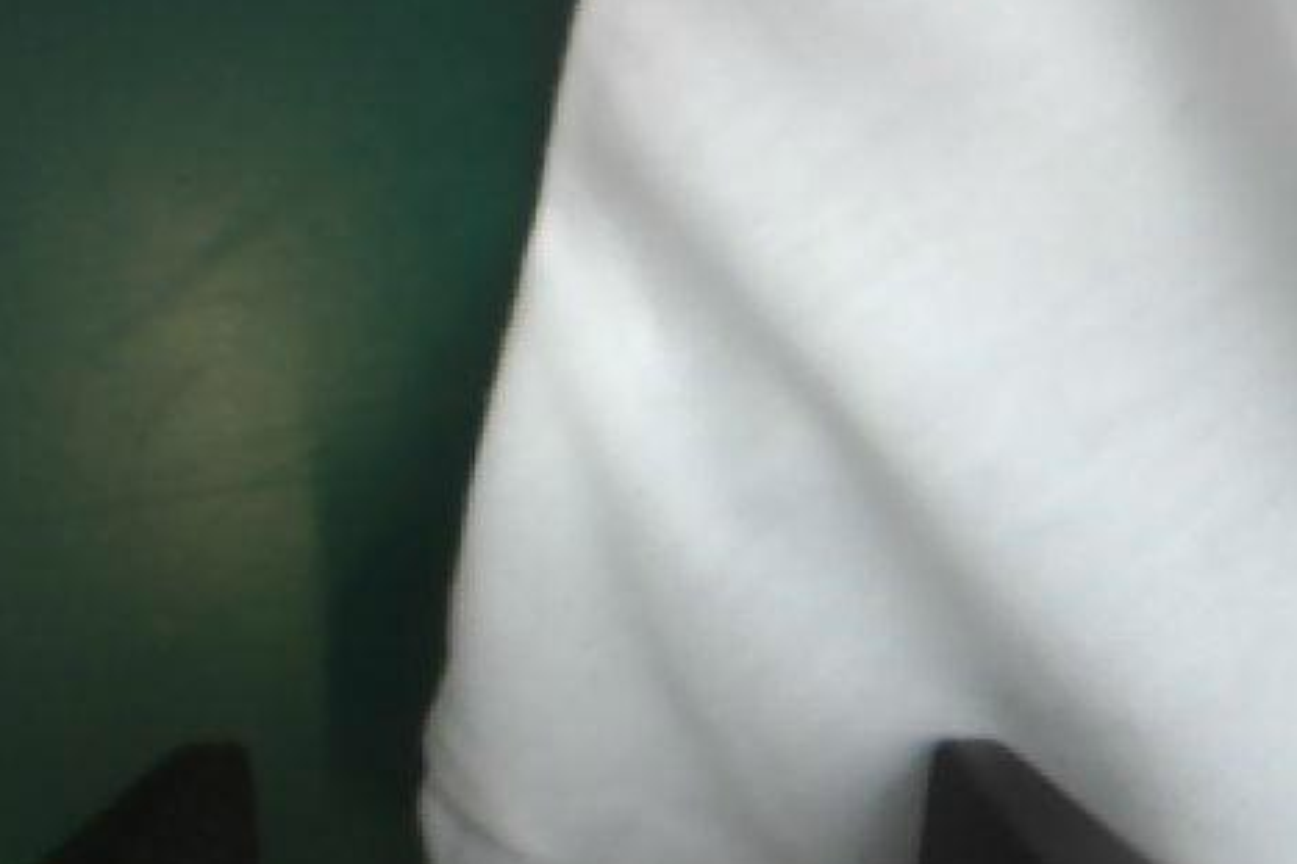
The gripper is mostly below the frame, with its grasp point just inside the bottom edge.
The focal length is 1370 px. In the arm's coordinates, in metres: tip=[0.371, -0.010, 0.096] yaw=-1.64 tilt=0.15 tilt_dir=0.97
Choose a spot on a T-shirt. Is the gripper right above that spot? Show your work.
T-shirt: at (959, 381)
Going straight down, the gripper lands at: (610, 804)
Gap right in the image ≈ 0.029 m
Gap up in the image ≈ 0.039 m
Image right, in the arm's axes = (cos(yaw), sin(yaw)) = (cos(-1.64), sin(-1.64)) = (-0.069, -0.998)
Image up, in the arm's axes = (-sin(yaw), cos(yaw)) = (0.998, -0.069)
Move = gap right * image right + gap up * image up = 0.029 * (-0.069, -0.998) + 0.039 * (0.998, -0.069) = (0.037, -0.032) m
Target = tip + move = (0.371, -0.010) + (0.037, -0.032) = (0.408, -0.042) m
Length of the move = sqrt(0.037^2 + (-0.032)^2) = 0.049 m
Lined up (within 0.02 m)? 0.049 >= 0.02, so no
